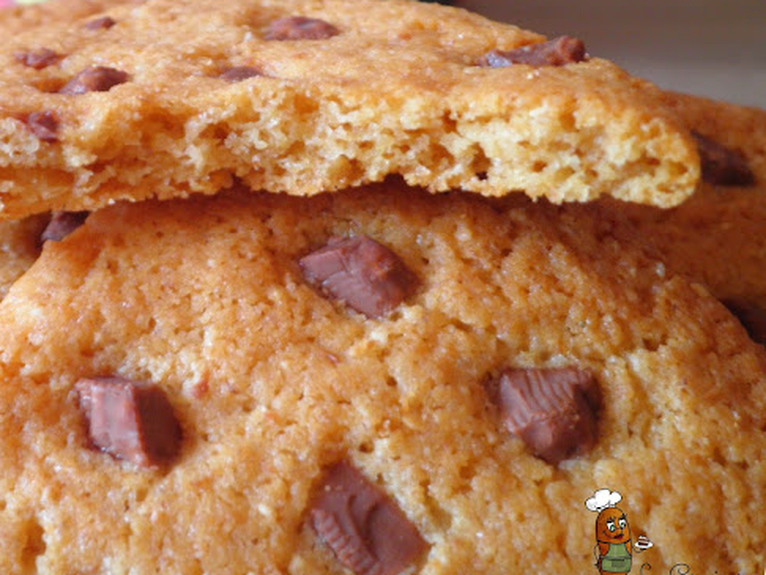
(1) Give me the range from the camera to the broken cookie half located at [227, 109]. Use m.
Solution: ~0.153 m
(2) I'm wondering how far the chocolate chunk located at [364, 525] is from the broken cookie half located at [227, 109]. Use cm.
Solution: ~3.9 cm
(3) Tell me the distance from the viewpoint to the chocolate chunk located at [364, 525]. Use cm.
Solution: ~14.4 cm
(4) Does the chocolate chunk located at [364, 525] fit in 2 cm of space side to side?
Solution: Yes
